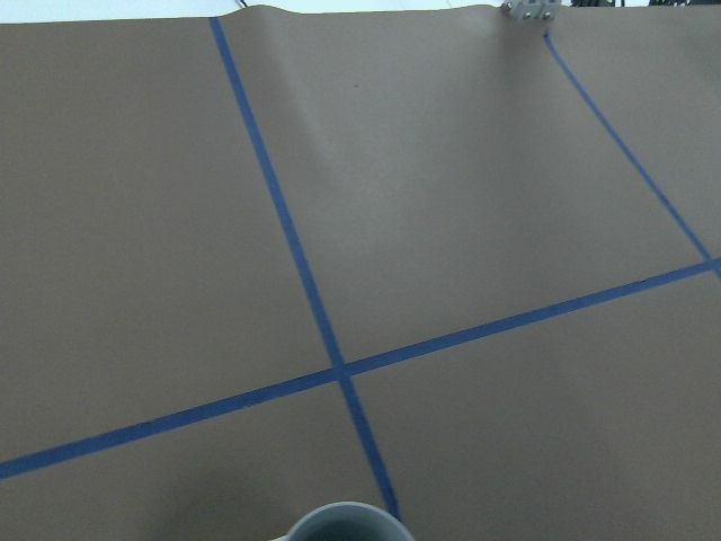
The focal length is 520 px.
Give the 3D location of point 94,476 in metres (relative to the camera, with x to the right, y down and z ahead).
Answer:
(-0.162, 0.123, 0.316)

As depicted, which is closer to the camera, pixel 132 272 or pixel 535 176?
pixel 132 272

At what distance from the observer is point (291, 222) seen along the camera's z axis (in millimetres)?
437

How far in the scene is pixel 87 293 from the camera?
37.1 cm

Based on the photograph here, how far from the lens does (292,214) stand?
0.441 m

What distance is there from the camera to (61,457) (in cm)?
31.8

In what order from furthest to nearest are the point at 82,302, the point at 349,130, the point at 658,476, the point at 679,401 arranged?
the point at 349,130 → the point at 679,401 → the point at 658,476 → the point at 82,302

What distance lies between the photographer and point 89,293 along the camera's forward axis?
0.371m

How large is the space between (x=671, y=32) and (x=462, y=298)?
588 mm

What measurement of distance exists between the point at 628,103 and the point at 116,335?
60.6cm

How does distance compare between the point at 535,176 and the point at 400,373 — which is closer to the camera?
the point at 400,373

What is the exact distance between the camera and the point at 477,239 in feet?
1.544

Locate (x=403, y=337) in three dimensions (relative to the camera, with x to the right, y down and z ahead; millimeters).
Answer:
(33, 50, 407)

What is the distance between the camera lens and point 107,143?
1.432 feet

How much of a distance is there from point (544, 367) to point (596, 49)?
1.529 ft

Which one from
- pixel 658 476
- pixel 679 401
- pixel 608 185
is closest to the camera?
pixel 658 476

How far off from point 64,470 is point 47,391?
0.052 metres

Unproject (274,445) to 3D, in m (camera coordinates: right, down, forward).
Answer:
(-0.057, 0.114, 0.347)

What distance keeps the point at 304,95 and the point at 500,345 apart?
0.301 m

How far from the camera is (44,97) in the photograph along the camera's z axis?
0.445 metres

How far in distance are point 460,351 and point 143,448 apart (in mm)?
235

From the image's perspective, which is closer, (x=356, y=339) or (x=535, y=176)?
(x=356, y=339)

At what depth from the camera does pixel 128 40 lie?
1.638ft
